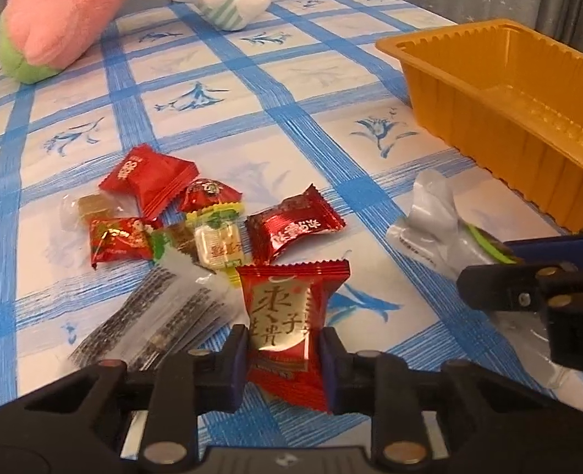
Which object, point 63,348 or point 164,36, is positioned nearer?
point 63,348

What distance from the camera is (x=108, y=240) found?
20.6 cm

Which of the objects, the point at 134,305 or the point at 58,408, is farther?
the point at 134,305

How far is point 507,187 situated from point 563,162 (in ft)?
0.216

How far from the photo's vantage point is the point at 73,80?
15.10 inches

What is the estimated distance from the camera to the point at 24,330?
182 millimetres

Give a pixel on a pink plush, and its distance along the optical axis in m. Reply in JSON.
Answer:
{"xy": [66, 15], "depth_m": 0.333}

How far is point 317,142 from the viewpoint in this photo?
11.32 inches

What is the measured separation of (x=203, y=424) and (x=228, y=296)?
0.059 meters

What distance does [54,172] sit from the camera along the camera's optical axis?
10.65 inches

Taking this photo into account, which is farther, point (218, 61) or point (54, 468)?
point (218, 61)

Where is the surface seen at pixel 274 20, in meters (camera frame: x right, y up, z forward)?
(-0.021, 0.279, 0.479)

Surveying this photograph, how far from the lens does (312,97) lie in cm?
33.1

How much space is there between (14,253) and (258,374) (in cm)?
18.7

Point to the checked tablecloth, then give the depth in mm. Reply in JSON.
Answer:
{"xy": [22, 163], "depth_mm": 281}

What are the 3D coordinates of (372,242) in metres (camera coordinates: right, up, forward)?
(0.045, -0.003, 0.223)

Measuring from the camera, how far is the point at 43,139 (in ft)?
0.991

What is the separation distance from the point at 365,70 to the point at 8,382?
1.236 feet

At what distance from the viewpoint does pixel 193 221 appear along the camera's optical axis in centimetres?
20.6

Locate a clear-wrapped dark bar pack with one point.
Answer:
(154, 317)
